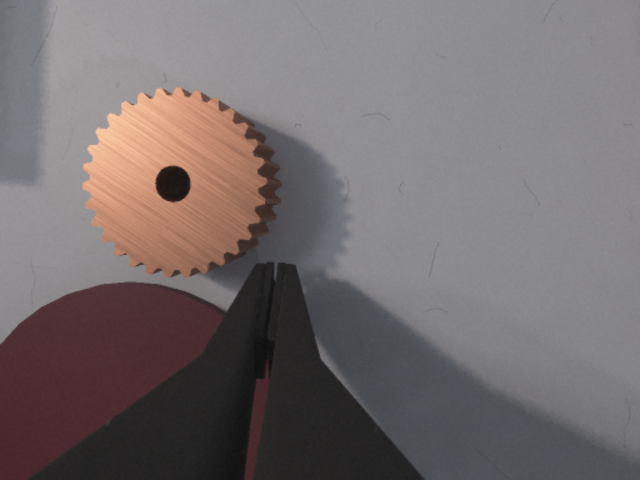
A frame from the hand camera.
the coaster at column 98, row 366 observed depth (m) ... 0.143
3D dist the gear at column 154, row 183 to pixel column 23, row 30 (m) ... 0.063
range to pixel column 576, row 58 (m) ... 0.131
